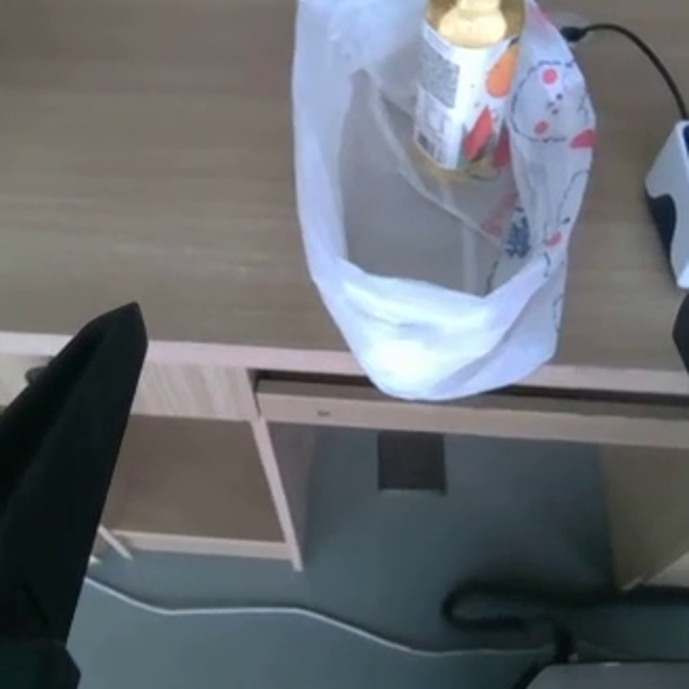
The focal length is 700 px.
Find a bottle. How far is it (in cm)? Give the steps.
Pixel: (476, 3)
Opposite edges: (422, 64), (514, 74)
Span in the image = √((514 - 422)² + (74 - 64)²) = 93 px
Actual span ≈ 6.5 cm
Depth = focal length × actual span / span in the image = 700 × 6.5 / 93 = 48.9 cm
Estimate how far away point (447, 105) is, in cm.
50.7
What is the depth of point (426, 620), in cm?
105.0
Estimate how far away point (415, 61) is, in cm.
59.1
